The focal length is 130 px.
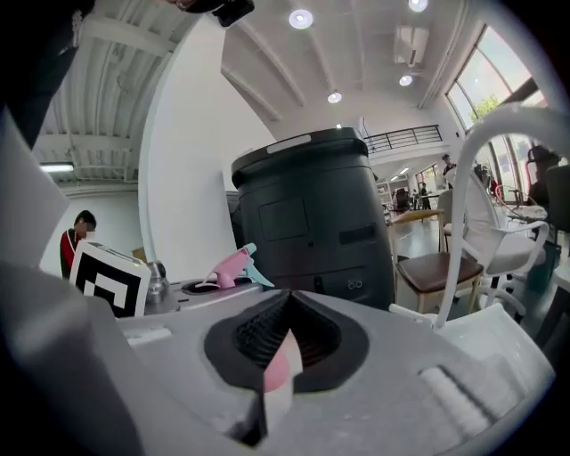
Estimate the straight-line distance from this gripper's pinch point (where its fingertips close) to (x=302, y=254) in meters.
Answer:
0.320

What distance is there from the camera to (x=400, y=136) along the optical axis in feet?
11.654

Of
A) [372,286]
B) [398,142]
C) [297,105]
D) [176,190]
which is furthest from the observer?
[297,105]

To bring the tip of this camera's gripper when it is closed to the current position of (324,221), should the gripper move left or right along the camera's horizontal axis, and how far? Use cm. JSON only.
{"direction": "right", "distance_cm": 12.1}

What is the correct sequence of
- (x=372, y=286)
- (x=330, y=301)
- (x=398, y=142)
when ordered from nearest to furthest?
1. (x=330, y=301)
2. (x=372, y=286)
3. (x=398, y=142)

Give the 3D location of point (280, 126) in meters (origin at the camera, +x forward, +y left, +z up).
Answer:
(4.885, 0.258, 4.204)

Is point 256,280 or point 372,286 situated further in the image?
point 372,286

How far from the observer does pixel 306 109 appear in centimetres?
424.5

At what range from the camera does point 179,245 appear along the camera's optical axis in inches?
10.87

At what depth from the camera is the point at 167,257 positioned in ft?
0.807

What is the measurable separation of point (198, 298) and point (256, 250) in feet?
1.178

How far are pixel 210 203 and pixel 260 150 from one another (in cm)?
22.1

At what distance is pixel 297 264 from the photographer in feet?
1.400

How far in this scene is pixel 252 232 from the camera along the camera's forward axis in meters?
0.472

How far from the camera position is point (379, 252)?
37.9cm

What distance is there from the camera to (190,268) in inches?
11.39

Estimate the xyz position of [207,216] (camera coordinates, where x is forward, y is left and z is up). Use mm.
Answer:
(359, 234, 27)

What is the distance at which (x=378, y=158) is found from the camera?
4045mm

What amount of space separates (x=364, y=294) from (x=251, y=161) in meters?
0.564

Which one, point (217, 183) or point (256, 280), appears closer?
point (256, 280)

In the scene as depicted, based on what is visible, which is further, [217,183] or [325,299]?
[217,183]

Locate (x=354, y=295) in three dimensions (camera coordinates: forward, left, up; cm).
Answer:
(39.3, -22.3, -23.1)

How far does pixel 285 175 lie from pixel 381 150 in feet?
18.222

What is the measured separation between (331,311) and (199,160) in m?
0.479

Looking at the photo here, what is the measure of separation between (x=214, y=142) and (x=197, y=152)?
0.316 ft

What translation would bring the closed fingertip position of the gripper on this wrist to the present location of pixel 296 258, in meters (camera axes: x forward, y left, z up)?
(0.319, -0.036, -0.053)

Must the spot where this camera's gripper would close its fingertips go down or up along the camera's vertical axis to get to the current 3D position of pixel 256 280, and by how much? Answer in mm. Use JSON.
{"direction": "down", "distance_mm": 26}
